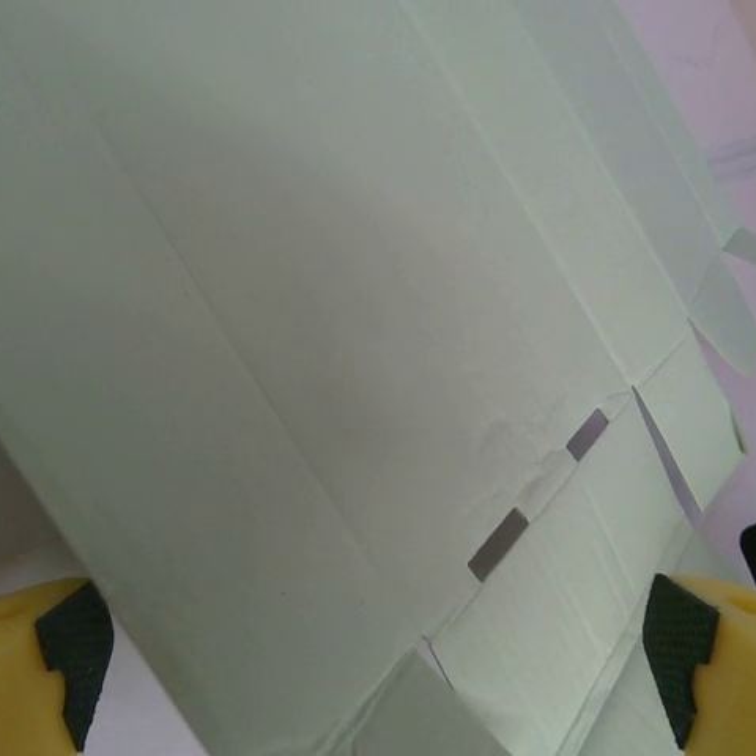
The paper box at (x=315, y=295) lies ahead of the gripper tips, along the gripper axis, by 3 inches.
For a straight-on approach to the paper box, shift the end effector 1 inch to the left and 1 inch up.
